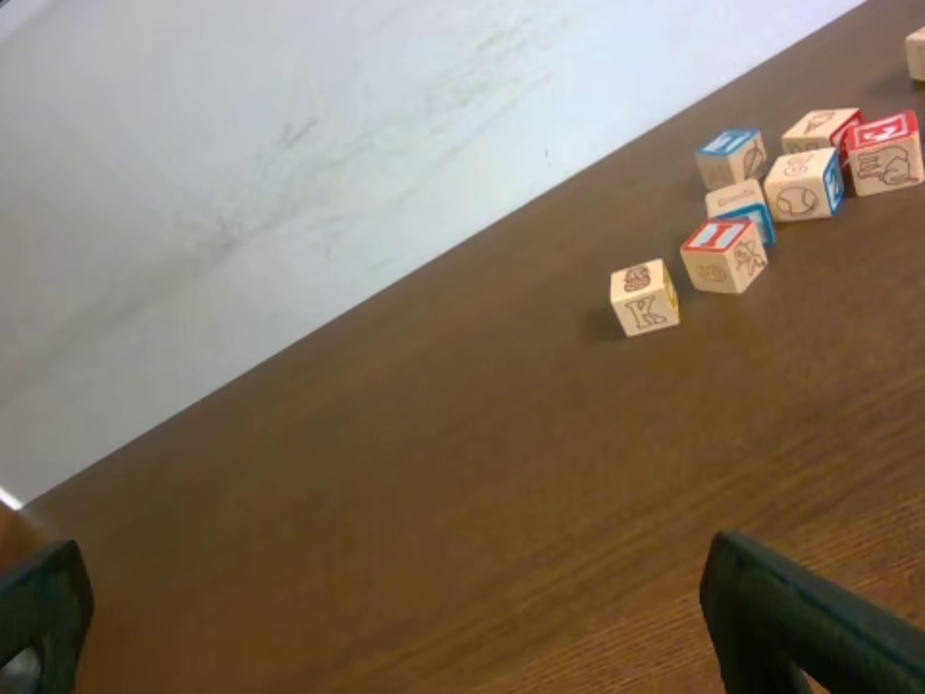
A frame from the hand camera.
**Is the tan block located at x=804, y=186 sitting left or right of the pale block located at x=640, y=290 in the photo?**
right

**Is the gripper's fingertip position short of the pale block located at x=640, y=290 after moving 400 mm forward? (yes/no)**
no

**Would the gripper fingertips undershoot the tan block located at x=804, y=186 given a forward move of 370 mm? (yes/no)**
no

